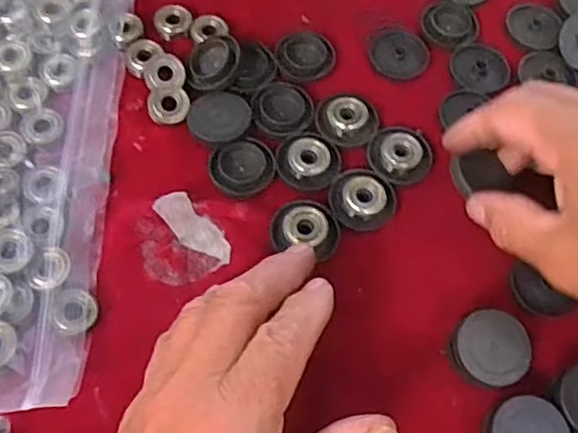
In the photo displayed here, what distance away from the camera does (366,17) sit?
0.368 metres

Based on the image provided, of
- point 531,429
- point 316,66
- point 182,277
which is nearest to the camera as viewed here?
point 531,429

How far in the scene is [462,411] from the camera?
0.919 feet

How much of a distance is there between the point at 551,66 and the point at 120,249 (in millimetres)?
257

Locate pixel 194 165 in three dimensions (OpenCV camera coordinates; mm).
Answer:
(-50, -27, 327)

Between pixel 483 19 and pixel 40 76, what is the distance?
256 millimetres

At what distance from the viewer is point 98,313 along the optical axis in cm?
28.1

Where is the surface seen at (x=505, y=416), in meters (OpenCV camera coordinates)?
(0.091, 0.084, 0.267)

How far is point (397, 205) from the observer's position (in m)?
0.319

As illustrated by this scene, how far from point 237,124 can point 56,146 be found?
93 millimetres

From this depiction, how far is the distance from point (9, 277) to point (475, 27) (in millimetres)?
288

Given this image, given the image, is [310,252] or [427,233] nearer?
[310,252]

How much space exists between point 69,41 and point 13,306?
150 mm

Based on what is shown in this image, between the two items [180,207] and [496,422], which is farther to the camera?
[180,207]

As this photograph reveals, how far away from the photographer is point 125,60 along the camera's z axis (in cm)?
34.3

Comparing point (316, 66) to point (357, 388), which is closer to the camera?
point (357, 388)

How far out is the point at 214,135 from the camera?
321mm

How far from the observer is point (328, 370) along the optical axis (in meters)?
0.281

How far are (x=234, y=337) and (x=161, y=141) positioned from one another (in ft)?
0.466

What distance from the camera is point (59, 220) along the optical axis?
0.294m

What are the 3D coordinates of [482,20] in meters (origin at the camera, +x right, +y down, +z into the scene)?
(0.115, -0.116, 0.375)

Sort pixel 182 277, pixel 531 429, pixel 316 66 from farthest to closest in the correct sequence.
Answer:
pixel 316 66 → pixel 182 277 → pixel 531 429

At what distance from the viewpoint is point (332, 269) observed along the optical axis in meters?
0.304
